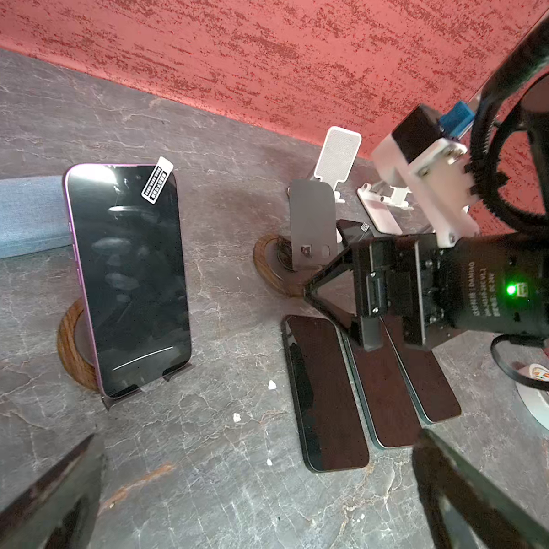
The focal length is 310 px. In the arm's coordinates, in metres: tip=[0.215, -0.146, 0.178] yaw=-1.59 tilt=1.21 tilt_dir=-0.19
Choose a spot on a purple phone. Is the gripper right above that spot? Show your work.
Purple phone: pixel (127, 281)
Going straight down, the gripper lands at: (155, 511)
Error right in the picture ≈ -0.055 m
Error up in the picture ≈ 0.109 m
Picture right, in the arm's axes = (cos(yaw), sin(yaw)) = (cos(-1.59), sin(-1.59)) = (-0.019, -1.000)
Picture up, in the arm's axes = (-sin(yaw), cos(yaw)) = (1.000, -0.019)
Move = error right * picture right + error up * picture up = -0.055 * (-0.019, -1.000) + 0.109 * (1.000, -0.019) = (0.110, 0.053) m
New position = tip + move = (0.215, -0.146) + (0.110, 0.053) = (0.325, -0.093) m
Distance to move = sqrt(0.110^2 + 0.053^2) = 0.122 m
Lined up (within 0.02 m)? 0.122 >= 0.02, so no
